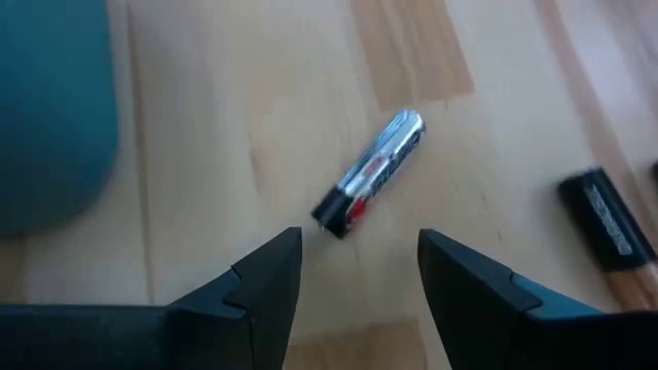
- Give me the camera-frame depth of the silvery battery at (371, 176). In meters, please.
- ~0.114 m.
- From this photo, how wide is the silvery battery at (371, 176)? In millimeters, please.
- ~13 mm.
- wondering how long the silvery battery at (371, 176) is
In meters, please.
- ~0.052 m.
